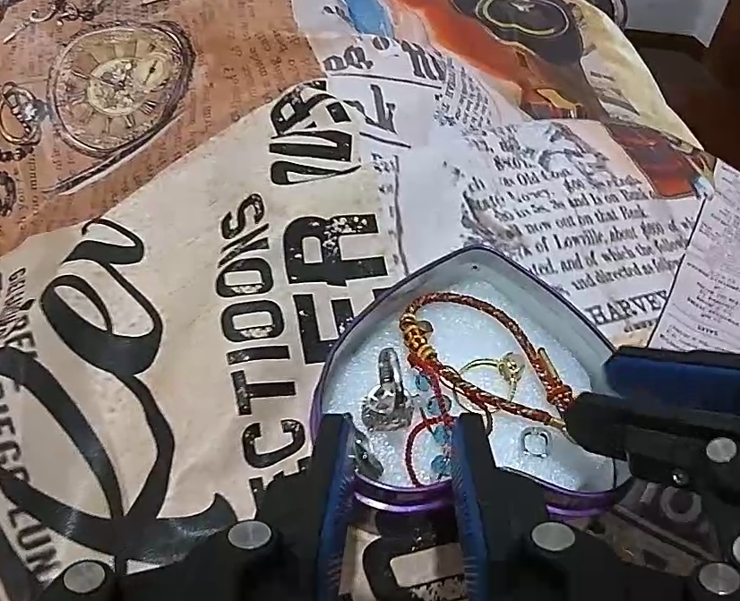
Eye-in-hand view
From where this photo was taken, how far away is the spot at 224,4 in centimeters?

40.6

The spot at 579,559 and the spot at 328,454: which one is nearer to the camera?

spot at 579,559

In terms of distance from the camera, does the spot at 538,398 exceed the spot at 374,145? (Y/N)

N

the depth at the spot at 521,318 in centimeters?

18.5

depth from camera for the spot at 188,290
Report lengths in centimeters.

21.5

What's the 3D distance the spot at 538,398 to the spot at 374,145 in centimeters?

16.1

